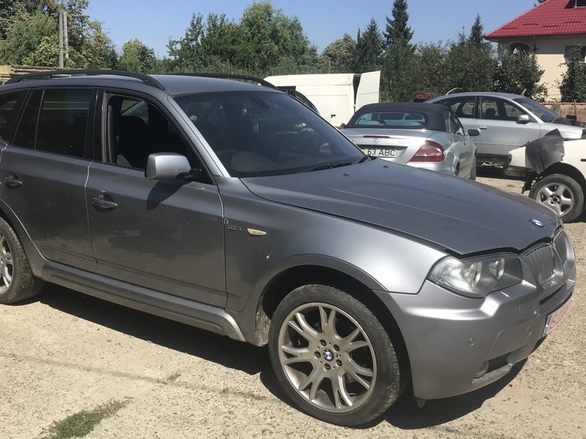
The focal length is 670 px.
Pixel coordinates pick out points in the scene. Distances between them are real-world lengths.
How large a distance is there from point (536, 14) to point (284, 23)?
127 feet

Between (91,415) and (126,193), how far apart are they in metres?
1.39

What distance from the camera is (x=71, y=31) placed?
156 ft

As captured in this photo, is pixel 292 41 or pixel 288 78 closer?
pixel 288 78

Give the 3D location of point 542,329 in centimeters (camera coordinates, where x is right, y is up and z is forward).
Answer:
(128, -57, 356)

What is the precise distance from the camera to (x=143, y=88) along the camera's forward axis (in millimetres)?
4477

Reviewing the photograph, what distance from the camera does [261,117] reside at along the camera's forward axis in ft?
15.2

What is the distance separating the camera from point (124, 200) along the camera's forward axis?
4.28 m

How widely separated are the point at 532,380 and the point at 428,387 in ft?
4.05

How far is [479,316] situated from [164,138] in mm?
2295

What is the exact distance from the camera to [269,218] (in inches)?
146

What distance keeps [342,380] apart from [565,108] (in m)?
20.9

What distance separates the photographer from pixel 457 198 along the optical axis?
13.1 ft

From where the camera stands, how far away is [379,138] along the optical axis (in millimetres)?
8845

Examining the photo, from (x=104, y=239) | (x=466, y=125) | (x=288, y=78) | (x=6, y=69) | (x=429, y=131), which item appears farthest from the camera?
(x=288, y=78)

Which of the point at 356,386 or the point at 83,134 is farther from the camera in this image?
the point at 83,134

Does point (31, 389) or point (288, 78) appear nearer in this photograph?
point (31, 389)

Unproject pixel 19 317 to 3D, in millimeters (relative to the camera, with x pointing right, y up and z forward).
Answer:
(-2146, -769, 5190)

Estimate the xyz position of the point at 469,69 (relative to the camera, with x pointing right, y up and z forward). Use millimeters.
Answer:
(7171, 6101, 27894)

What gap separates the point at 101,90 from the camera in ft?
15.3

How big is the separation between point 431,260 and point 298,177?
3.72ft

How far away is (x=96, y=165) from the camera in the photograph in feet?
14.9

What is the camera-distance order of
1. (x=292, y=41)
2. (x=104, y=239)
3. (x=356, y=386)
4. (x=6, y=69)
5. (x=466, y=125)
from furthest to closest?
(x=292, y=41) > (x=466, y=125) > (x=6, y=69) > (x=104, y=239) > (x=356, y=386)
